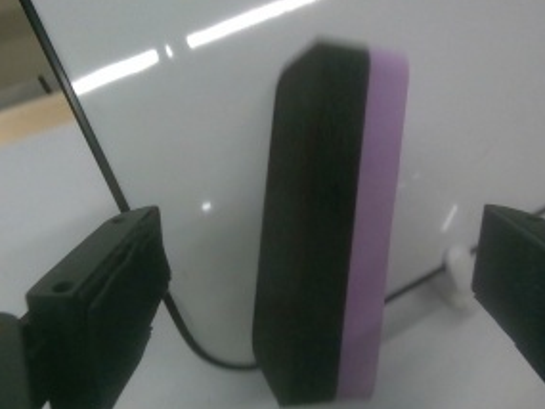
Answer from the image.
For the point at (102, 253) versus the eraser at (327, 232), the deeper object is the eraser at (327, 232).
